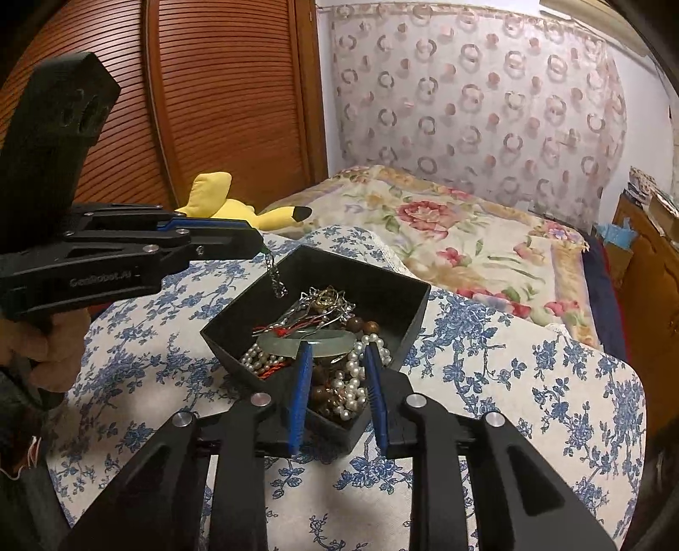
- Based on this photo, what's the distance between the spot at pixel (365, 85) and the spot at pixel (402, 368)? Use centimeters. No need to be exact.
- 216 cm
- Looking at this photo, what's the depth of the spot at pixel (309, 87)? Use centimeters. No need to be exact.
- 108 cm
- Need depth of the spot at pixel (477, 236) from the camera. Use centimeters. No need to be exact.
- 88 cm
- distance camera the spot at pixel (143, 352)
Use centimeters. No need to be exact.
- 23 cm
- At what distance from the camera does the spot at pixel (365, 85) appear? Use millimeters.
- 1603 mm
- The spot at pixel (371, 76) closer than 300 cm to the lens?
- yes
